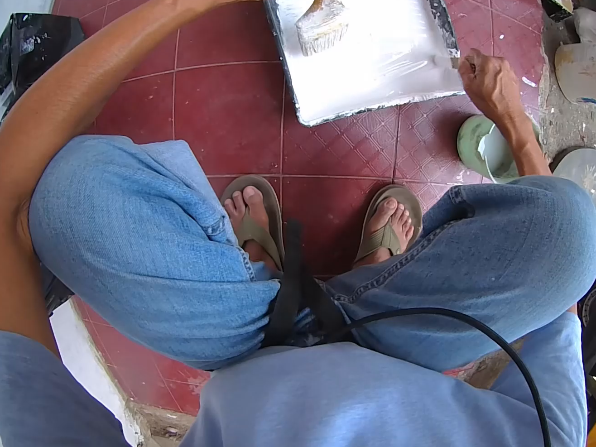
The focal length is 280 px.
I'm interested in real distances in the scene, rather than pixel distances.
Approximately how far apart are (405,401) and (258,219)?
1.194 ft

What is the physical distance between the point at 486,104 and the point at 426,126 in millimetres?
188

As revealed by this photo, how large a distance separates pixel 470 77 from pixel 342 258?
1.291ft

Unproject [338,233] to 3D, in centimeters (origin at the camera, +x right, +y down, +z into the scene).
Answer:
(7.5, 1.8, 51.6)

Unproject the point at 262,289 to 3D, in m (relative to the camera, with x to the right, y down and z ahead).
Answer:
(-0.034, 0.061, 0.255)

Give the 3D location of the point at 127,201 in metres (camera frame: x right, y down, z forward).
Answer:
(-0.100, -0.013, 0.141)

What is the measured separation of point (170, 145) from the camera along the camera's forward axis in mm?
242

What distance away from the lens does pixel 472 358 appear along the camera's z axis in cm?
18.7

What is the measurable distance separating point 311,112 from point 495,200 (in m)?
0.290

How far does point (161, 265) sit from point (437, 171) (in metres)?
0.481

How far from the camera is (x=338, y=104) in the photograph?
385mm

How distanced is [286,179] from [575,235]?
0.431m

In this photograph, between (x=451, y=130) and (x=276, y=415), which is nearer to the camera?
(x=276, y=415)

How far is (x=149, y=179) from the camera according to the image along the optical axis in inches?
6.73

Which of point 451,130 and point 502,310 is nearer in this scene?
point 502,310

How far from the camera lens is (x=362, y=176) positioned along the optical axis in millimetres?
482

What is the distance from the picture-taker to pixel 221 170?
0.474 m

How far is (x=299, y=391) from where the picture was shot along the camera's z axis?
17.9 cm

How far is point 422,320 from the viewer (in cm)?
20.1

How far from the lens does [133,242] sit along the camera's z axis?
144 mm
